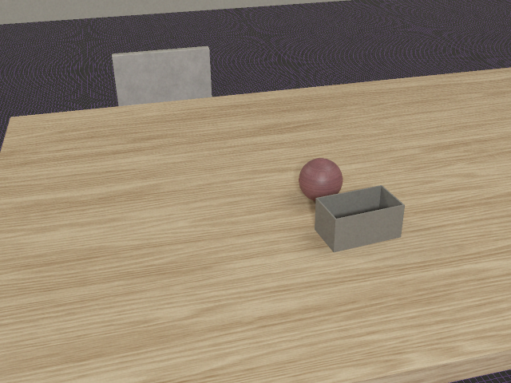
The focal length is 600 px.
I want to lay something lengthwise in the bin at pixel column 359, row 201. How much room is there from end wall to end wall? 0.084m
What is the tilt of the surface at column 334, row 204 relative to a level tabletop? 90 degrees
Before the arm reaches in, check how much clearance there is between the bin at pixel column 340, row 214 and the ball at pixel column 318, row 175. 0.036m
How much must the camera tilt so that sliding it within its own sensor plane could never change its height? 61 degrees
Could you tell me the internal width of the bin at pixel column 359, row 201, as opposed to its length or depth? 0.048m
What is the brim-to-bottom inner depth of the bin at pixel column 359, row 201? 0.042m
